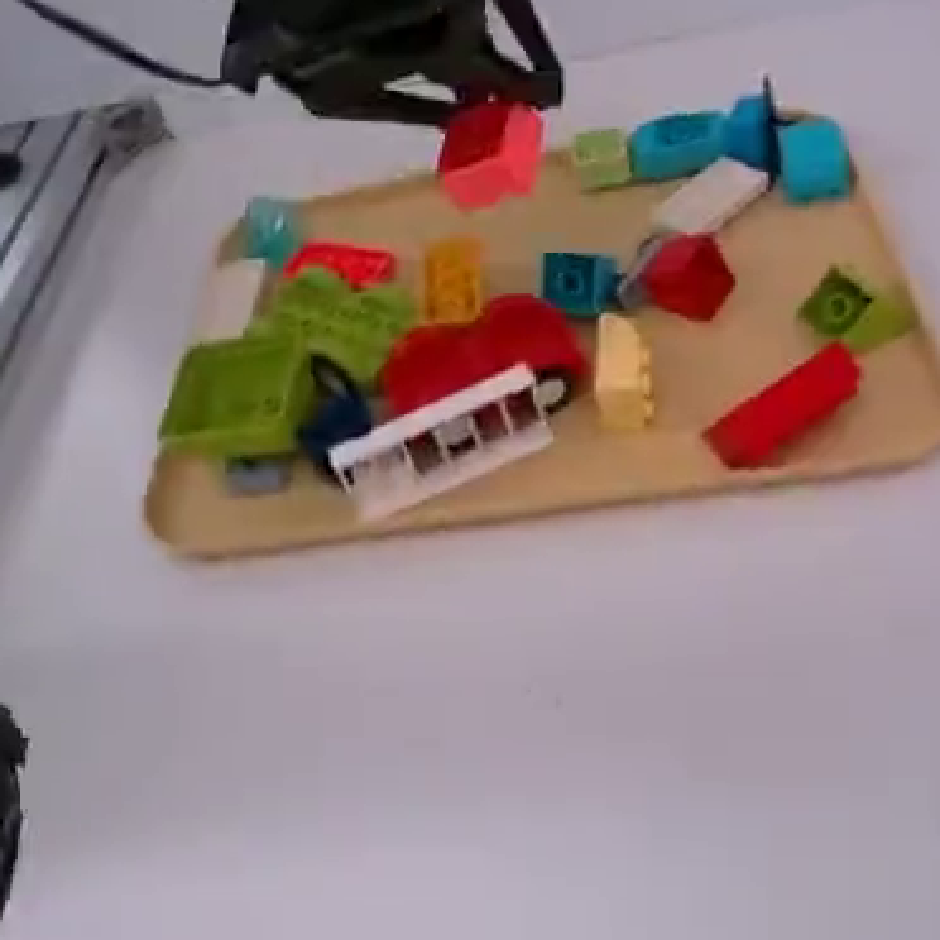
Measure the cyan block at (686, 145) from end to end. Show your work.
Actual span ~ 5.3 cm
Edges: (629, 150), (722, 143)
Apparent span = sqrt((722 - 629)**2 + (150 - 143)**2) = 93 px
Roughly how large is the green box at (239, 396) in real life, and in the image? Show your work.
Actual span ~ 7.2 cm
Edges: (170, 396), (312, 396)
Apparent span = 312 - 170 = 142 px
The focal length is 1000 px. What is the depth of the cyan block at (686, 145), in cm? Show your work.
Distance from the camera = focal length * actual span / apparent span = 1000 * 5.3 / 93 = 57.0 cm
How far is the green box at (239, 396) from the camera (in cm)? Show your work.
Distance from the camera = focal length * actual span / apparent span = 1000 * 7.2 / 142 = 50.7 cm
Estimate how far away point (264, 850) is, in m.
0.366
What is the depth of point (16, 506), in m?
0.522
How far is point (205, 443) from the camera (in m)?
0.462
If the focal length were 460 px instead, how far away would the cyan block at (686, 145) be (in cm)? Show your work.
Distance from the camera = focal length * actual span / apparent span = 460 * 5.3 / 93 = 26.2 cm
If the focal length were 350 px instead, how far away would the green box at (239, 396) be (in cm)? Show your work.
Distance from the camera = focal length * actual span / apparent span = 350 * 7.2 / 142 = 17.7 cm
